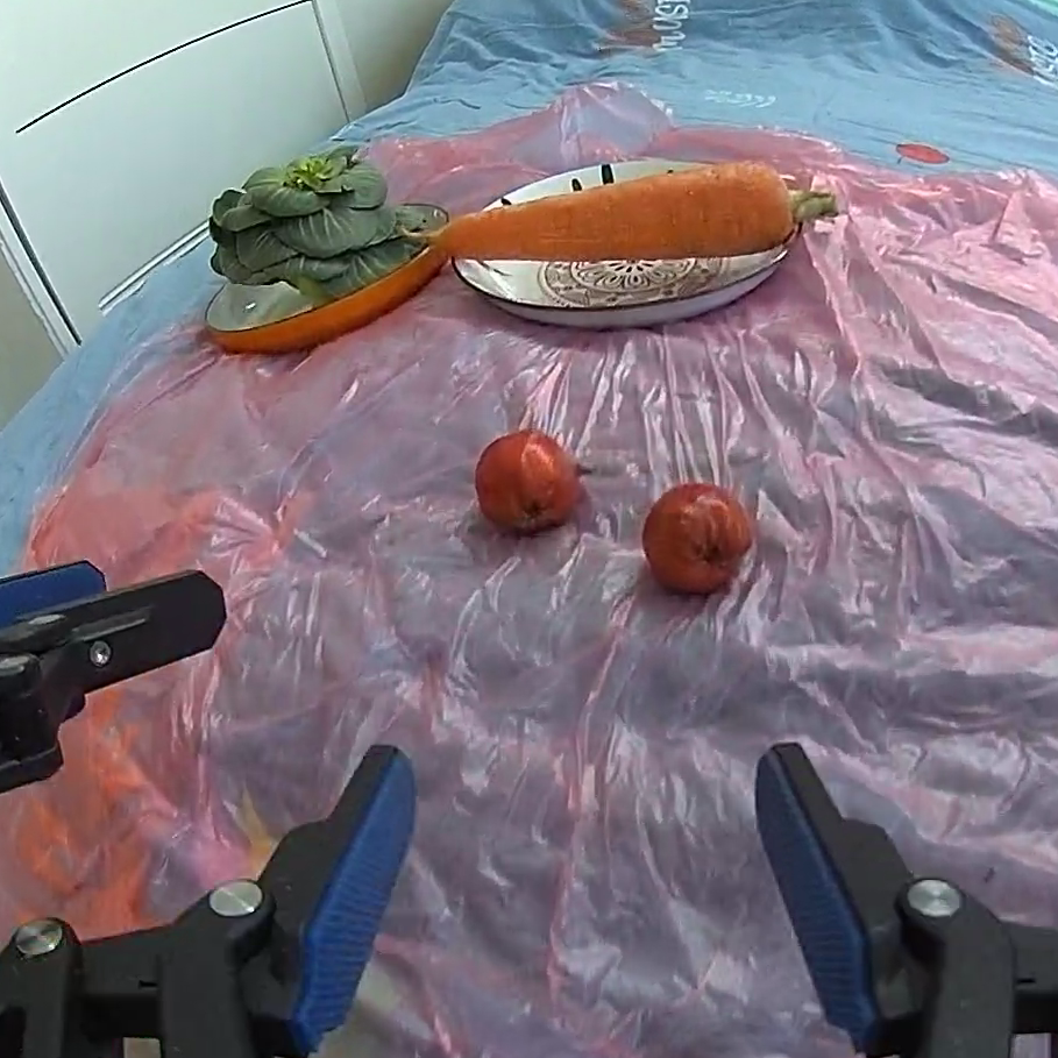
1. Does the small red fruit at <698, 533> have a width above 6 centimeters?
Nope
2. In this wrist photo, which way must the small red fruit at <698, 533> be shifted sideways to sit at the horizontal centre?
Left
